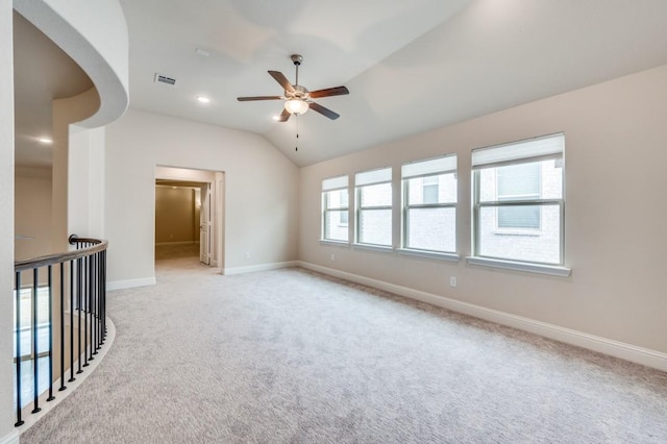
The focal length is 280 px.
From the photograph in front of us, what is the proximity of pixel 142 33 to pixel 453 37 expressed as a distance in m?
3.20

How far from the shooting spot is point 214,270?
644 cm

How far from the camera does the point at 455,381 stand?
2168mm

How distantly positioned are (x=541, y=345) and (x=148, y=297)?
513 cm

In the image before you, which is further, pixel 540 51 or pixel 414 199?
pixel 414 199

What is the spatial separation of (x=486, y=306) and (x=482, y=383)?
153 centimetres

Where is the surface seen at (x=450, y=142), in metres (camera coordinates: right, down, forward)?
(1.63, -1.11, 3.87)

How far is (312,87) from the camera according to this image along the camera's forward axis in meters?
4.02

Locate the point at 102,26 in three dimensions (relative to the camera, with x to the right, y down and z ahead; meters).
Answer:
(-1.71, -1.45, 2.06)

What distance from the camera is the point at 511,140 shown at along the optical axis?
3.25 meters

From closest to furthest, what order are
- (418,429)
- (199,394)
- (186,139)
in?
(418,429)
(199,394)
(186,139)

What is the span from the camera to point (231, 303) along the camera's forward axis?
4.02 m

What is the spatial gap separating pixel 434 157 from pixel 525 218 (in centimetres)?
146

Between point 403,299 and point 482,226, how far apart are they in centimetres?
155

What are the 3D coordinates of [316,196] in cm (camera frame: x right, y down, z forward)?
(-40, -60, 654)

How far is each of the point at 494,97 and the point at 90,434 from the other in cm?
451

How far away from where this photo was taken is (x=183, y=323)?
10.8ft

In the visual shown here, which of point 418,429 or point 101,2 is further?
point 101,2

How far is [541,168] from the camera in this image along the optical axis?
313 centimetres

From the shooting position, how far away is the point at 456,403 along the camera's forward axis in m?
1.91

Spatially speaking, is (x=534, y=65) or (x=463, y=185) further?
(x=463, y=185)

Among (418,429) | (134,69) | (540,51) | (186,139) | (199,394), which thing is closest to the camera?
(418,429)

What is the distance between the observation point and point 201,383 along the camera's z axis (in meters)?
2.12
